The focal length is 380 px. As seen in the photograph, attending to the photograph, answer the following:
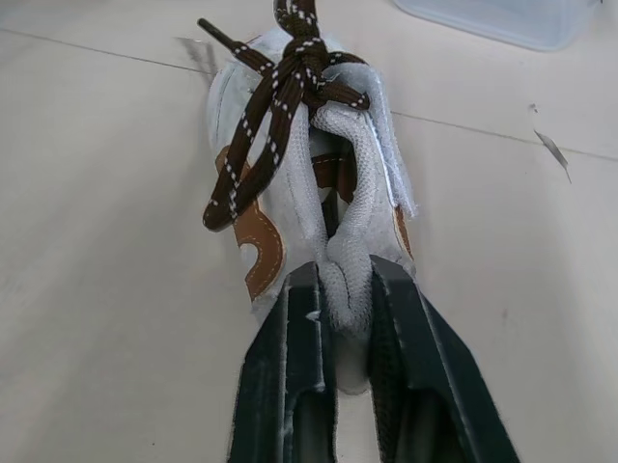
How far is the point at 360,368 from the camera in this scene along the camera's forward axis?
0.081 m

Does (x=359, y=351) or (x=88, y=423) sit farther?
(x=88, y=423)

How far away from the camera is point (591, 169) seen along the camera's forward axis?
0.186m

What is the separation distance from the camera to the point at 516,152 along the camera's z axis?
18.8cm

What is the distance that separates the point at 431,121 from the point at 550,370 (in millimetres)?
128

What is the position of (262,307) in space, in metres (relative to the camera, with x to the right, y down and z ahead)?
(-0.014, 0.022, 0.114)

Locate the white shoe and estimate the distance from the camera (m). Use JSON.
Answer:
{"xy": [294, 207], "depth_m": 0.106}

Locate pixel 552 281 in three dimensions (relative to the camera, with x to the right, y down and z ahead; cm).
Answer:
(9.8, 1.9, 15.0)

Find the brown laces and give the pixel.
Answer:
[298, 72]

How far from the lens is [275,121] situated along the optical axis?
10.2cm

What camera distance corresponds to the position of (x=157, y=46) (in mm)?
215

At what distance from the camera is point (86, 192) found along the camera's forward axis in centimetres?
15.9

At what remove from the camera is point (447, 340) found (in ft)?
0.215

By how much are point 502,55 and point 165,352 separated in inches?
9.93

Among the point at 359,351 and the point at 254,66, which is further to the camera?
the point at 254,66

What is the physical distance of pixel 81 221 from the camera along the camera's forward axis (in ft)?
0.499

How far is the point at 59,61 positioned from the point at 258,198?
0.170m

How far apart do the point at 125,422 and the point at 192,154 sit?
0.112m
